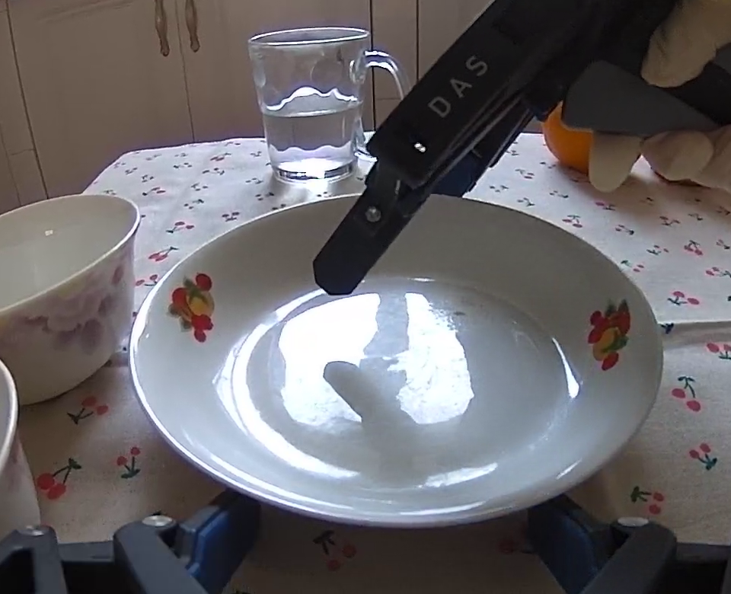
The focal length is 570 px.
[request] Does the camera see the spot at 143,119 from a shorter distance than the plate at pixel 401,365? True or false?
[reply] false
[request] Say whether the spot at 234,353 is located less than 20 inches from the camera that shot this. True or false?
[reply] true
[request] What distance is the spot at 74,526 from the camera at? Answer in a sentence.
[reply] It's roughly 6.0 inches from the lens.
[request] How far is the plate at pixel 401,365 away from the spot at 163,94? Answer in a sentence.
[reply] I'd say 41.1 inches.
[request] Looking at this photo, what's the depth of the spot at 142,135? Answer in a sentence.
[reply] I'd estimate 42.8 inches.
[request] Camera-to-spot at 163,94 range? Tell me briefly.
[reply] About 41.2 inches from the camera.
[request] Compute the depth of the spot at 542,445 in camera coordinates. Answer in a sentence.
[reply] I'd say 6.3 inches.
[request] Compute the depth of the spot at 89,383 in camera coordinates. Tell me briefly.
[reply] Estimated at 8.3 inches.
